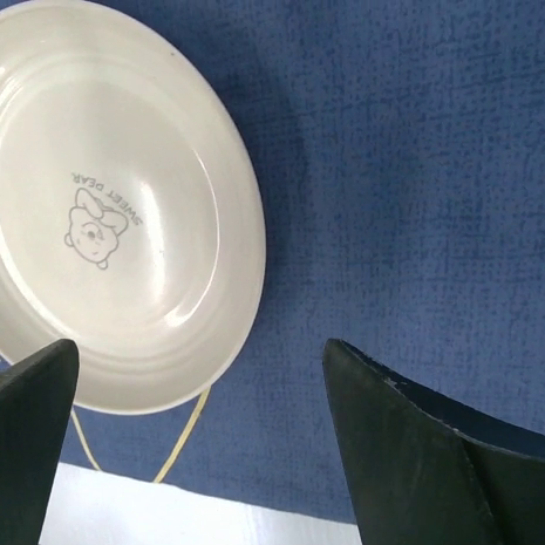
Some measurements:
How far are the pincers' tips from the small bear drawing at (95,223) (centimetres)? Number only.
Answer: 12.0
